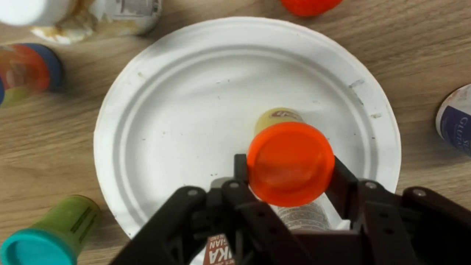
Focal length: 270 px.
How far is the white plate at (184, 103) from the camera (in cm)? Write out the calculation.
Real span ≈ 19.9 cm
Edge pixels: (93, 142), (384, 92)
Apparent span = √((384 - 93)² + (142 - 92)²) = 295 px
Depth = focal length · real span / apparent span = 270 · 19.9 / 295 = 18.2 cm
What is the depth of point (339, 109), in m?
0.19
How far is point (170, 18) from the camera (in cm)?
17.6
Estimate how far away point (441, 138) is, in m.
0.20
